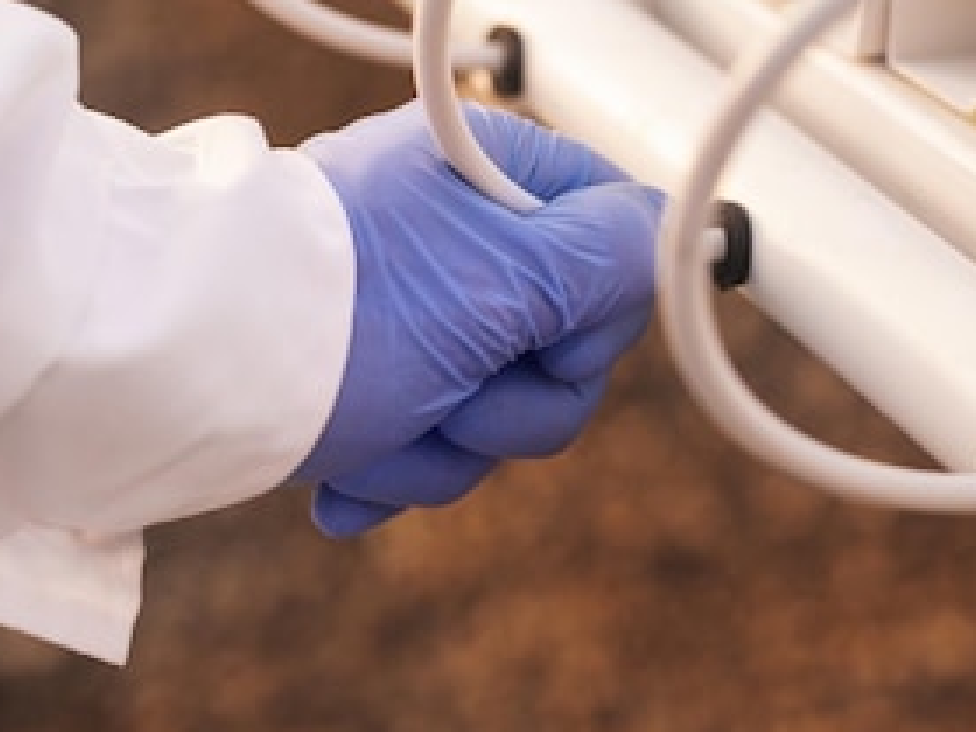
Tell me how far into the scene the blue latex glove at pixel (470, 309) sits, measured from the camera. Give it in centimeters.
Its depth is about 94.1 centimeters.
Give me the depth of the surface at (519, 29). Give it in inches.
That's 40.7 inches.
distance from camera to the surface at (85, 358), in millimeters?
Roughly 911 millimeters.
